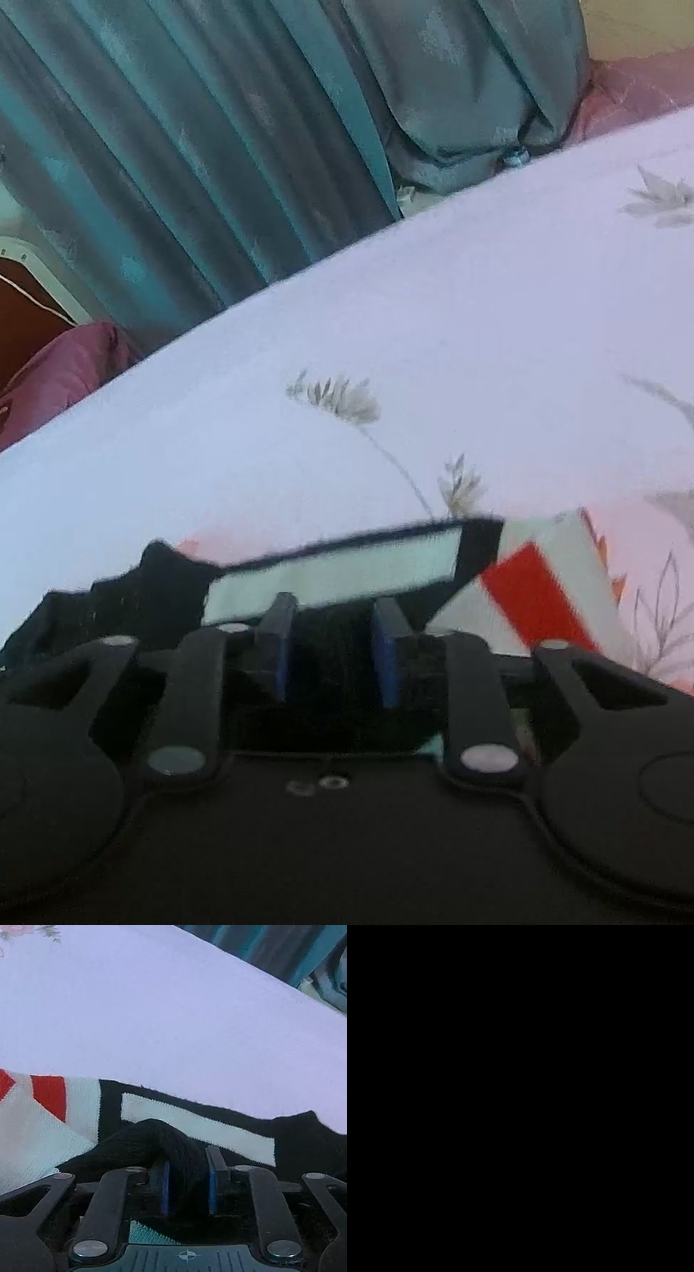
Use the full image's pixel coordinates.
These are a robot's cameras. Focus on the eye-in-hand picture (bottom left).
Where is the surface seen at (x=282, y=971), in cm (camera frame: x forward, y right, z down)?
(133.5, 48.5, -56.2)

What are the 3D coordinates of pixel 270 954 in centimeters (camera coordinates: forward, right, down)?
(128.9, 41.9, -61.8)

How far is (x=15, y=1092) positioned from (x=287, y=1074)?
21.7 cm

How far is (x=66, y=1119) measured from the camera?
181 mm

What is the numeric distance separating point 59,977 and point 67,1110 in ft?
0.416

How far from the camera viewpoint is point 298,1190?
0.090 meters

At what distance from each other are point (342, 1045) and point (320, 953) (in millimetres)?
1099

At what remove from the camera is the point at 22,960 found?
0.242 meters

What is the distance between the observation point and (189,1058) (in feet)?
0.809

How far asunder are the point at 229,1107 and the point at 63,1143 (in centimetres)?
11.9

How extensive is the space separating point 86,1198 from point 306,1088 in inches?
9.33

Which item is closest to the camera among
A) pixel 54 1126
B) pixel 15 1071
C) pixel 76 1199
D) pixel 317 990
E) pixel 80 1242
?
pixel 80 1242

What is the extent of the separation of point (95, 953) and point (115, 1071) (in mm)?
135

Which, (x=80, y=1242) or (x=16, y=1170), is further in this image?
(x=16, y=1170)

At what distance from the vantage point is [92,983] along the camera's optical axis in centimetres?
25.6

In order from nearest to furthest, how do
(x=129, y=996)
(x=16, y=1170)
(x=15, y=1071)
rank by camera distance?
(x=16, y=1170) < (x=15, y=1071) < (x=129, y=996)

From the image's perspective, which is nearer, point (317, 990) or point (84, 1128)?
point (84, 1128)

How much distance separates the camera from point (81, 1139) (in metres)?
0.174

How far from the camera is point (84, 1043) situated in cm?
22.1

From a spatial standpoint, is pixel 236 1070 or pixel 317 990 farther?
pixel 317 990

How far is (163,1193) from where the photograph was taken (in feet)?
0.341

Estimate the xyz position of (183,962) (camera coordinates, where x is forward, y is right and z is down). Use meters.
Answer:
(0.320, 0.010, -0.139)

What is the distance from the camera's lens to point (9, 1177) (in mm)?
144
